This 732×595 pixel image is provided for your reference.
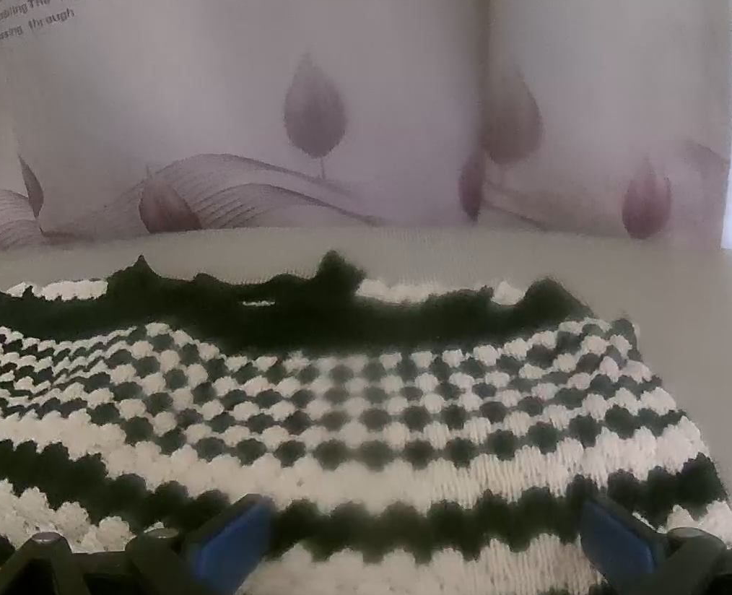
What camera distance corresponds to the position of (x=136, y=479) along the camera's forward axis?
159 millimetres

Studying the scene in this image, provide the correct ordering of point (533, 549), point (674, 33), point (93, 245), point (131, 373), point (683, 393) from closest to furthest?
point (533, 549)
point (131, 373)
point (683, 393)
point (674, 33)
point (93, 245)

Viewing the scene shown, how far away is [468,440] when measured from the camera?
0.189 m

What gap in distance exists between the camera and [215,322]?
0.251 metres

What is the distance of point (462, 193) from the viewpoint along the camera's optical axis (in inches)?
18.18

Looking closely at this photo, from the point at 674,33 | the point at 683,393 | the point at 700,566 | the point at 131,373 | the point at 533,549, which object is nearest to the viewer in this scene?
the point at 700,566

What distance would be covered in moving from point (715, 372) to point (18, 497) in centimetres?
34.5

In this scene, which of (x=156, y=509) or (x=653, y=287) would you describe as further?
(x=653, y=287)

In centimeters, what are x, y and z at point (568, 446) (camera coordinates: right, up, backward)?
(7.2, -5.2, -17.8)

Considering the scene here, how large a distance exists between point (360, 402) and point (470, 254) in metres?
0.229

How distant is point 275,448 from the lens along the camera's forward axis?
186mm

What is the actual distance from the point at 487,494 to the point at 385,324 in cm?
11.3

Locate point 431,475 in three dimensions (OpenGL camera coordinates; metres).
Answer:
(0.022, -0.060, -0.175)

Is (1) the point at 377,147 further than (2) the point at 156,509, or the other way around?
(1) the point at 377,147

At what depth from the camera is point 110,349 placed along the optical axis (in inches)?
8.76

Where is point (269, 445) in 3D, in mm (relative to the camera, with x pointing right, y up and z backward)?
(-35, -52, -186)

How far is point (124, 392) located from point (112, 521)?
60 millimetres

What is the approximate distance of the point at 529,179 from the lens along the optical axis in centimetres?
43.0

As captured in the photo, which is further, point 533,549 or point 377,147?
point 377,147

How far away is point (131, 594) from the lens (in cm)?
7.2

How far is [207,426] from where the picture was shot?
0.631 ft

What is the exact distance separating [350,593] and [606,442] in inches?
4.12

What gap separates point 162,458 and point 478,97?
36.7 cm
